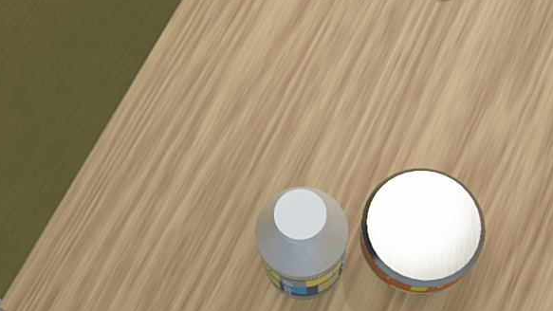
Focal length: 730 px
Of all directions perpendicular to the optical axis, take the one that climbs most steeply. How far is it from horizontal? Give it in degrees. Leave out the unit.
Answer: 21
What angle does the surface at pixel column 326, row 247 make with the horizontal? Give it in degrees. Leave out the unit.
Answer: 56
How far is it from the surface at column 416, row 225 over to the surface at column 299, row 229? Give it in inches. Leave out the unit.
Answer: 5
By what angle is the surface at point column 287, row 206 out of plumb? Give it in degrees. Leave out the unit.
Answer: 90
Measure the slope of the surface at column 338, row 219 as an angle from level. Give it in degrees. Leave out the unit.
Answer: 56
